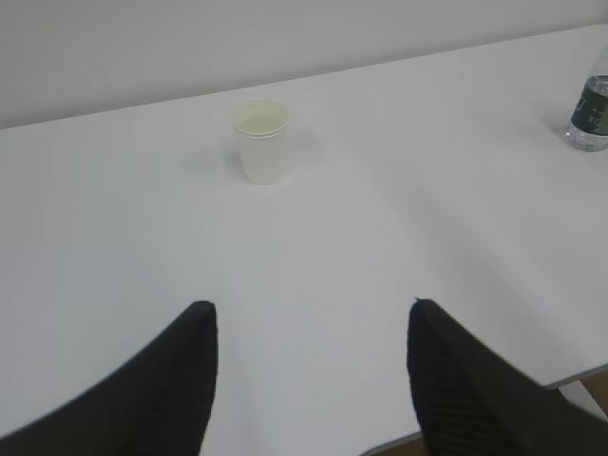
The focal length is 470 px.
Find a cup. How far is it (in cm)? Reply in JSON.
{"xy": [260, 119], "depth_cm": 55.9}
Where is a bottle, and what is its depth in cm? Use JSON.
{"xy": [585, 135], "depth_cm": 60.3}
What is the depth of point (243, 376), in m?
0.40
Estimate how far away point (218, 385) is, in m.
0.40
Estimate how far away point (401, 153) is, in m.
0.62
